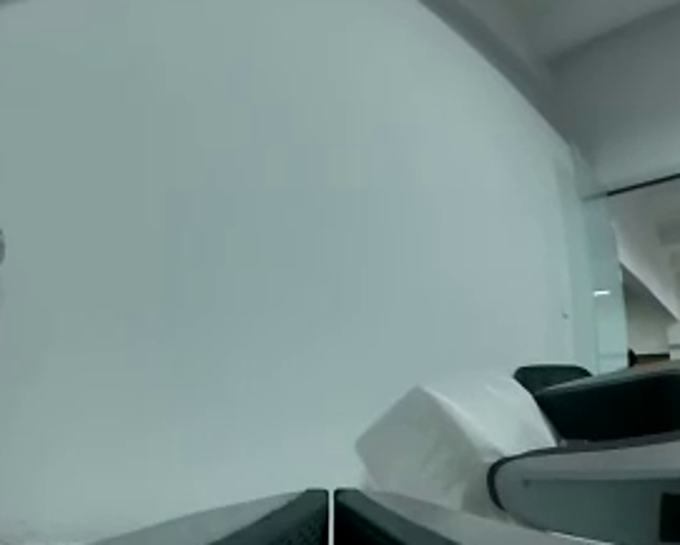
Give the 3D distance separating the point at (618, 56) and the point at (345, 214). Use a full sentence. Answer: Measured in 3D, the distance from the point at (618, 56) to the point at (345, 214) is 301.8 centimeters.
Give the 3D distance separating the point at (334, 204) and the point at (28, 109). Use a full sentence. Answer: Measured in 3D, the distance from the point at (334, 204) to the point at (28, 109) is 61.9 centimeters.
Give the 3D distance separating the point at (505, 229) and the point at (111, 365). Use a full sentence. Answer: Measured in 3D, the distance from the point at (505, 229) to the point at (111, 365) is 131.1 centimeters.
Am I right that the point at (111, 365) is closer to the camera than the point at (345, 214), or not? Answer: Yes
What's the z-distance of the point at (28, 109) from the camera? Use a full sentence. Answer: The range from the camera to the point at (28, 109) is 49.3 centimeters.
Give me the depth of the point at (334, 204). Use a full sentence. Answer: Seen from the camera, the point at (334, 204) lies at a depth of 84.8 centimeters.
